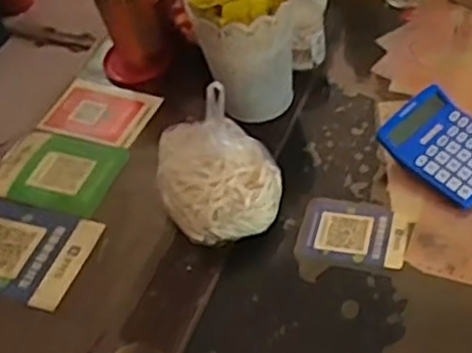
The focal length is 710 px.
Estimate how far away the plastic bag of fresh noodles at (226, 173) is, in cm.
81.2
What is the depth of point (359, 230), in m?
0.830
